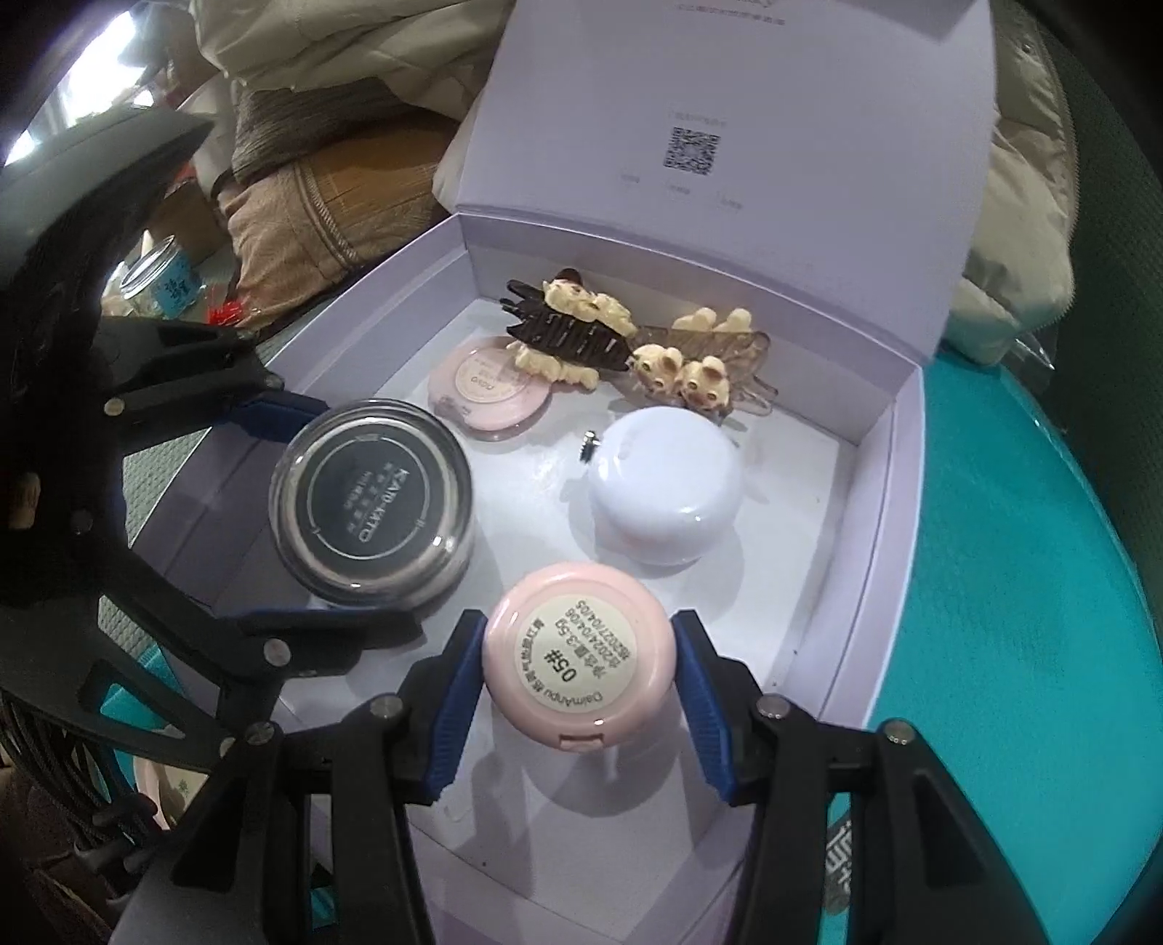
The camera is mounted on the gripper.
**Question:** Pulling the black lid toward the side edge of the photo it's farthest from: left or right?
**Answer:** right

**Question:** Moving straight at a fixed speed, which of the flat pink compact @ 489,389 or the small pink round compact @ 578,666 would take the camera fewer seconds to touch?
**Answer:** the small pink round compact

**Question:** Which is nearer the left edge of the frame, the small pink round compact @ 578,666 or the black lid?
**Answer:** the black lid

